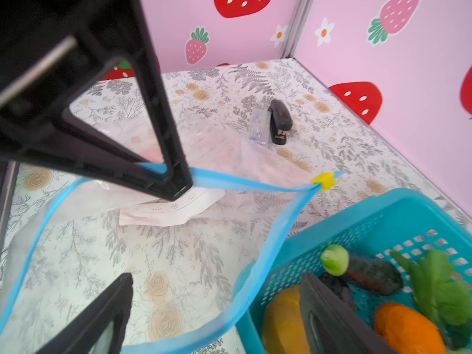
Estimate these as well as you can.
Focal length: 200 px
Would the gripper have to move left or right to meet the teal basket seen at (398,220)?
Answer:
Right, as far as I can tell.
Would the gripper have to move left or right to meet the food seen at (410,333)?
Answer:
Right, as far as I can tell.
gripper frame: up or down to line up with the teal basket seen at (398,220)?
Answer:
The gripper should go down.
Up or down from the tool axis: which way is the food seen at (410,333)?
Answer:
Move down.
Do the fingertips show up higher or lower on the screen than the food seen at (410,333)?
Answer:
The fingertips are higher in the photo.
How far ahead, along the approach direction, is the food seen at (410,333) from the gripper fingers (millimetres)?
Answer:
48 millimetres.
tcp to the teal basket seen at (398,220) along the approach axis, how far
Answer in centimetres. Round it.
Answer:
13 centimetres forward.
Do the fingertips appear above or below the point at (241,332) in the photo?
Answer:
The fingertips appear above the point at (241,332) in the photo.
